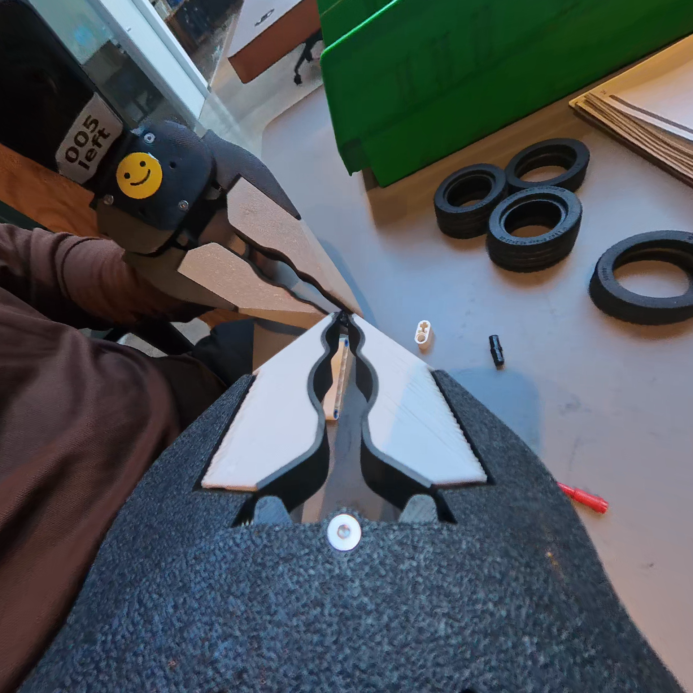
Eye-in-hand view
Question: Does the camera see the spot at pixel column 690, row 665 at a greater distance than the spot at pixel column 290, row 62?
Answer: no

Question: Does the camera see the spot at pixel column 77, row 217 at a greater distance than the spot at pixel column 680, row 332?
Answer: yes

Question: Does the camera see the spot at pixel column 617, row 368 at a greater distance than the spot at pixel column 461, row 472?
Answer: yes

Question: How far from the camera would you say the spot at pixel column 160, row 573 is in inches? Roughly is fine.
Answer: Roughly 2 inches from the viewpoint.

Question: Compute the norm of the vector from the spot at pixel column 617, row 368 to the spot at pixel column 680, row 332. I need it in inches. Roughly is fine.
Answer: ~1 inch

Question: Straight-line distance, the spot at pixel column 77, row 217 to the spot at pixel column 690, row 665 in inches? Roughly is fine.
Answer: My estimate is 35 inches.

